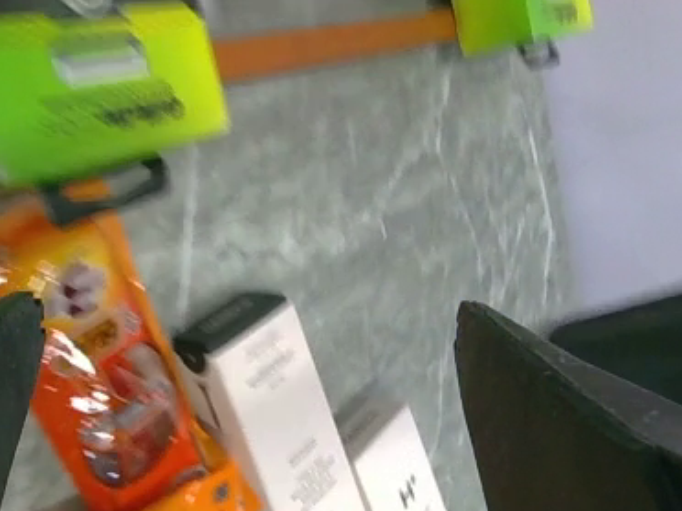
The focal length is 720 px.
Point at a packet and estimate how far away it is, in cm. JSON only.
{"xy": [109, 405], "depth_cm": 30.0}
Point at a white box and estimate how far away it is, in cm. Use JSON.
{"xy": [252, 378], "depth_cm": 34.2}
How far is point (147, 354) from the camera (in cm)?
31.3
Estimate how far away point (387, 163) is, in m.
0.47
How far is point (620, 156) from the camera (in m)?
0.65
